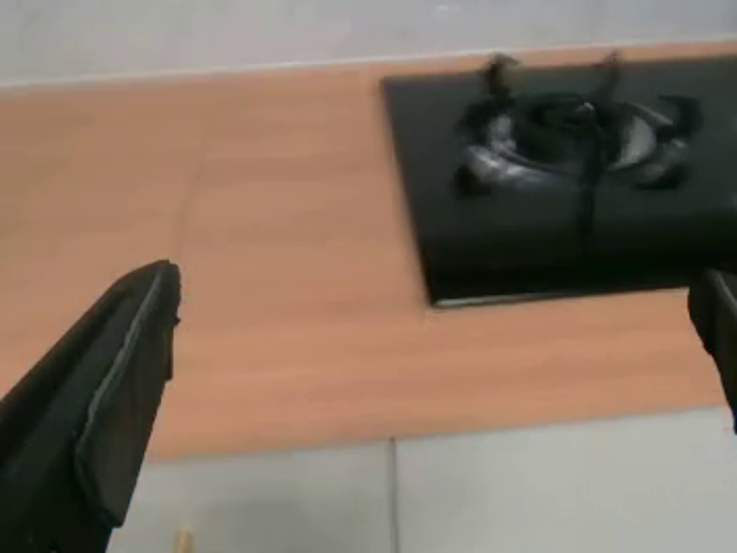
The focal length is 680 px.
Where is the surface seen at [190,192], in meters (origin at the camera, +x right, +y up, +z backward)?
(-0.167, 0.078, -0.648)

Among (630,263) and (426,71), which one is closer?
(630,263)

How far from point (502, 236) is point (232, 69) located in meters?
0.504

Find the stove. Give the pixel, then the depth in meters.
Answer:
(661, 159), 0.653 meters

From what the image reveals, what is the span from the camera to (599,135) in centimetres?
65.9

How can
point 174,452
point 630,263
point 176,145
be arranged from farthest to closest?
point 176,145
point 630,263
point 174,452

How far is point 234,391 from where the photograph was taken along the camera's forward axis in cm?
43.8

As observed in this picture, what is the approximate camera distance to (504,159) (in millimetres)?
659

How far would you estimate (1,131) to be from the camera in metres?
0.768

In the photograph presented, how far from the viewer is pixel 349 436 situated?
16.41 inches

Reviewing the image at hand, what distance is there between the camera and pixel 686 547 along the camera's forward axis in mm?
619

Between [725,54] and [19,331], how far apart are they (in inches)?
34.36

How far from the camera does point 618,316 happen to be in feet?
1.586

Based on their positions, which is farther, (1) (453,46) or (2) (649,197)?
(1) (453,46)

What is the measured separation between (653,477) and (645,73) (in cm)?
51.7

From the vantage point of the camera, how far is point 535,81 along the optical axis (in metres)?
0.784

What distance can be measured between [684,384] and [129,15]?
0.758 m

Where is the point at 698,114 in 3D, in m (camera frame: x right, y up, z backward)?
(0.358, 0.175, -0.726)
